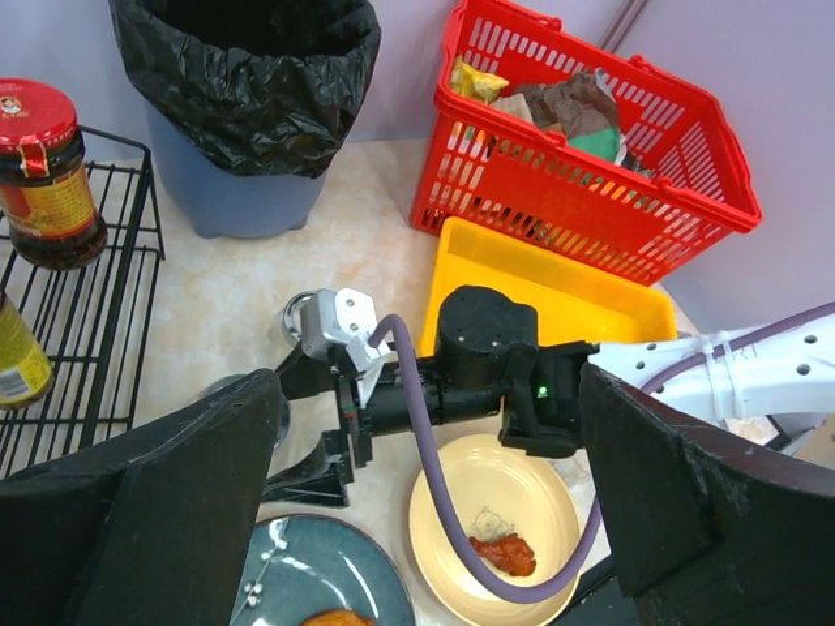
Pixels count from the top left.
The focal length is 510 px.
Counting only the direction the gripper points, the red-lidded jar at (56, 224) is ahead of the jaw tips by 8 in.
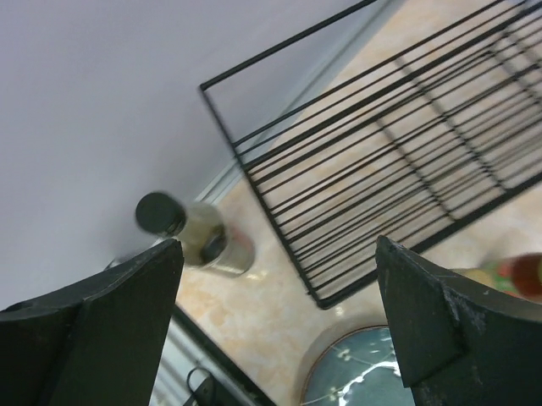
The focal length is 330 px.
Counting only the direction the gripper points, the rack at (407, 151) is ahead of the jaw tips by 11 in.
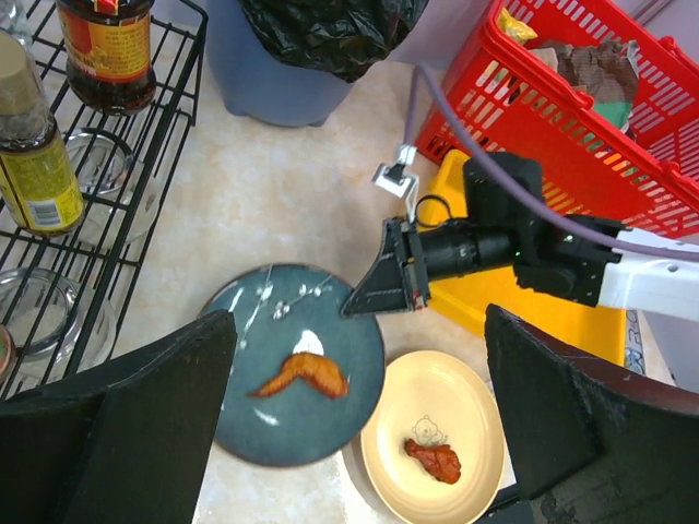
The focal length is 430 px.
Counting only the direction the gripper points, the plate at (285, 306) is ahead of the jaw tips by 7 in.
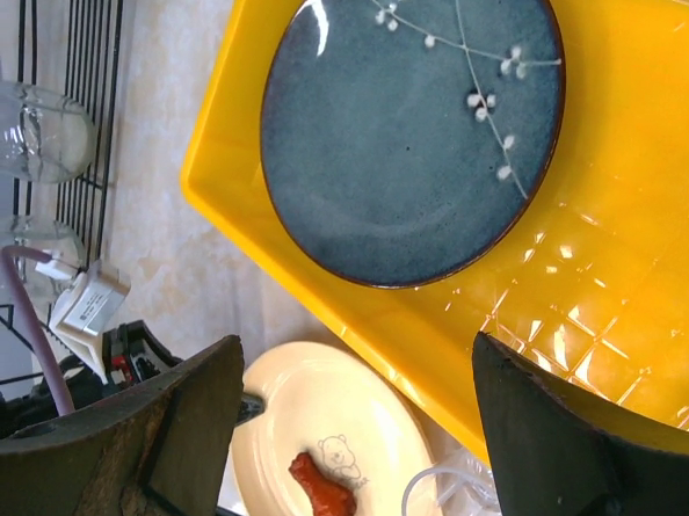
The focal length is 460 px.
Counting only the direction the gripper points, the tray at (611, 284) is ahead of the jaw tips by 3 in.
